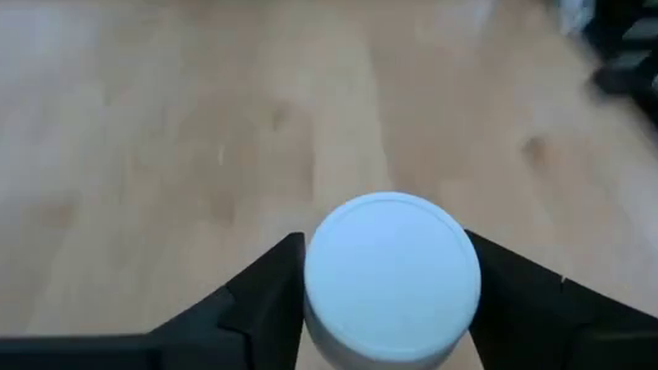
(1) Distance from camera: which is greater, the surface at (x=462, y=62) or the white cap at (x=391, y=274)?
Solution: the surface at (x=462, y=62)
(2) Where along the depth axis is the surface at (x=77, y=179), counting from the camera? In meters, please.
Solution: 0.251 m
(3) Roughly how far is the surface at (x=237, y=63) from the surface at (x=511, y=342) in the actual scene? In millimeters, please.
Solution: 299 mm
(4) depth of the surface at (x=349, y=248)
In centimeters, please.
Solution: 8.6 cm
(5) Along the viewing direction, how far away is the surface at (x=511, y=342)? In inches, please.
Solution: 3.0 in
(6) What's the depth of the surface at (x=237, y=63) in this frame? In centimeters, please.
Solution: 32.3 cm
